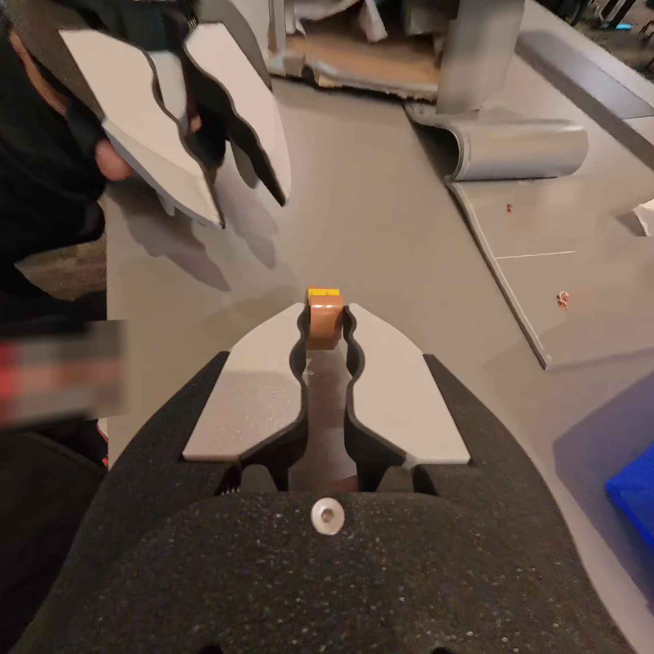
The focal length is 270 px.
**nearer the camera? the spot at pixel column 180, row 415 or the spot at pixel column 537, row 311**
spot at pixel column 180, row 415

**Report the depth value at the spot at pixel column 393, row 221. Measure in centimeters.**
24.1

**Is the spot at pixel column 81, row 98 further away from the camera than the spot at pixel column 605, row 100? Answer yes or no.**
no

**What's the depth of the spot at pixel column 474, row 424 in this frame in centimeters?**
7.2

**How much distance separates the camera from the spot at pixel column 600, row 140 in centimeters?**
33.6

